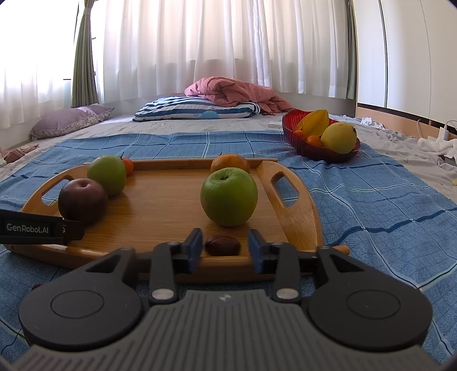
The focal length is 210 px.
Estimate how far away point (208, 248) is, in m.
0.173
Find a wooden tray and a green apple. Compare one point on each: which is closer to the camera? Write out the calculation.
Wooden tray: at (157, 207), depth ~ 25.3 cm
Green apple: at (229, 191), depth ~ 19.7 cm
Comparison: 19.7 < 25.3
Closer to the camera: green apple
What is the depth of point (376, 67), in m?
1.056
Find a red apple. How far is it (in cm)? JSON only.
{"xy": [83, 199], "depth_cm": 19.5}
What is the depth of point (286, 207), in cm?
24.4
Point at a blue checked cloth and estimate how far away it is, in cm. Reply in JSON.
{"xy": [396, 223], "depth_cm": 21.3}
